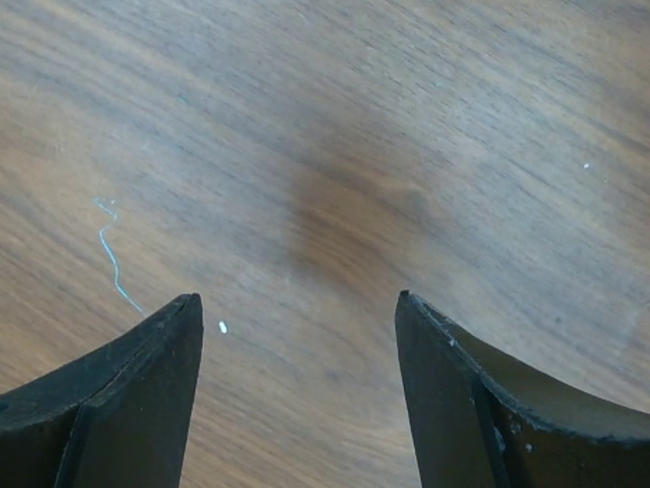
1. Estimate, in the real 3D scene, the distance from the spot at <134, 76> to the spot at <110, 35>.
Approximately 2 cm.
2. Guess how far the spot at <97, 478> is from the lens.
Close to 7 cm.
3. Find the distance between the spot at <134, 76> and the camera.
That's 22 cm.
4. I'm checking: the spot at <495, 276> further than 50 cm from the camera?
no
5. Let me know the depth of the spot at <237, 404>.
Looks like 25 cm.
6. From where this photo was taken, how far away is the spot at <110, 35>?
I'd estimate 22 cm.
